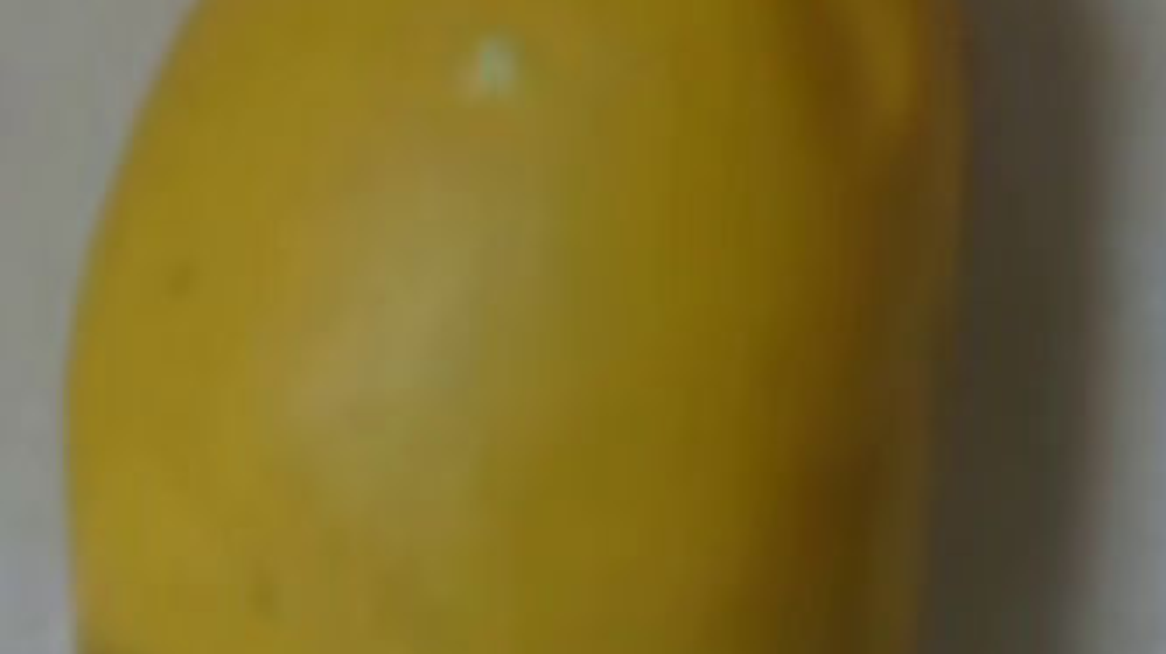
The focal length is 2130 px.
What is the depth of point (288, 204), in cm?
13.0
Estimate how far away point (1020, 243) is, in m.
0.173
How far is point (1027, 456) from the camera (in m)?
0.176
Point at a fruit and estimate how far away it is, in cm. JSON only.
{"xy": [523, 267], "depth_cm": 12.5}
